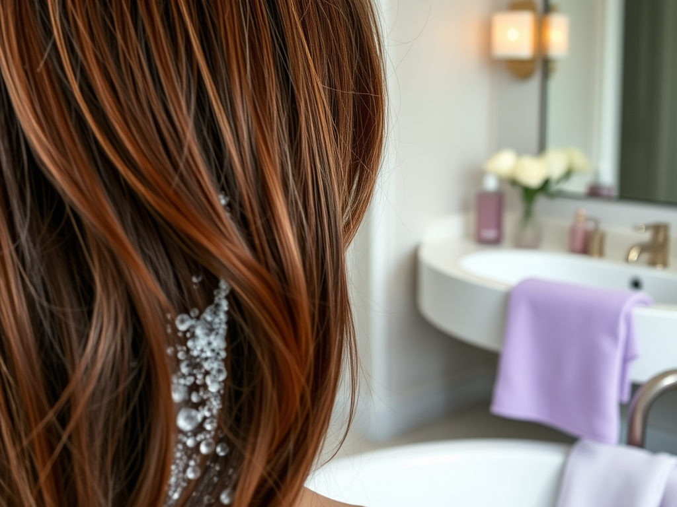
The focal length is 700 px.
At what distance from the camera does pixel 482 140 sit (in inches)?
89.5

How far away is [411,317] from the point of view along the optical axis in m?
2.19

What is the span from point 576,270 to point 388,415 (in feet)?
2.44

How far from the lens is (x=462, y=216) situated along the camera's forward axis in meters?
2.23

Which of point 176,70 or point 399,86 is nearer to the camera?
point 176,70

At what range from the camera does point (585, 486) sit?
114 centimetres

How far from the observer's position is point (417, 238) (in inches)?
83.9

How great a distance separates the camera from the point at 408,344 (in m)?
2.22

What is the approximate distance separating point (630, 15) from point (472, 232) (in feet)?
2.50

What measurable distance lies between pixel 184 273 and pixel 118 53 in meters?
0.12

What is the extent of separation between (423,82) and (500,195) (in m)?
0.40

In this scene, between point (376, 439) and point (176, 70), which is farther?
point (376, 439)

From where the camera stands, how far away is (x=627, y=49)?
74.7 inches

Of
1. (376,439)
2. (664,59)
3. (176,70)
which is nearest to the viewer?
(176,70)

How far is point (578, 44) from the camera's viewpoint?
6.64 feet

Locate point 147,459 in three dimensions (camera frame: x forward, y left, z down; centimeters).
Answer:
(40, 11, 12)

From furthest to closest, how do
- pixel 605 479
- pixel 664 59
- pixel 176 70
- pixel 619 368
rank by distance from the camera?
pixel 664 59 → pixel 619 368 → pixel 605 479 → pixel 176 70

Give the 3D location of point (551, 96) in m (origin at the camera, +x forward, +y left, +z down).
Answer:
(2.11, -0.64, -0.47)

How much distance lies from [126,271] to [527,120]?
1989mm

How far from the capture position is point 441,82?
6.87 ft

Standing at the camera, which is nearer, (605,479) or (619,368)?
(605,479)

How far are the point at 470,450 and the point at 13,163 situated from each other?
1.04 meters

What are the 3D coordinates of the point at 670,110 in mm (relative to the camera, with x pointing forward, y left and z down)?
(1839, -870, -376)
